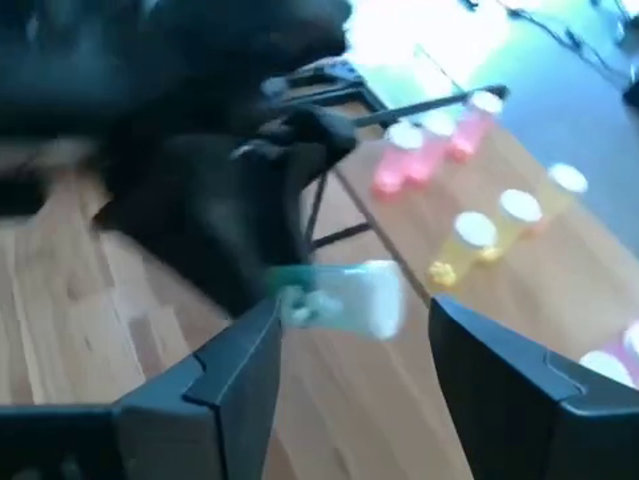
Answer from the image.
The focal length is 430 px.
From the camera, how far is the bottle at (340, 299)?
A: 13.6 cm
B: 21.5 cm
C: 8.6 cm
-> A
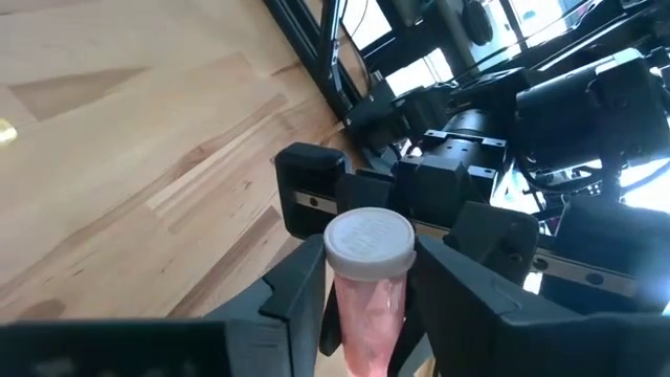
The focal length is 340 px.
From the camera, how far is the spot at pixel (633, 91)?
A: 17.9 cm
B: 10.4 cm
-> A
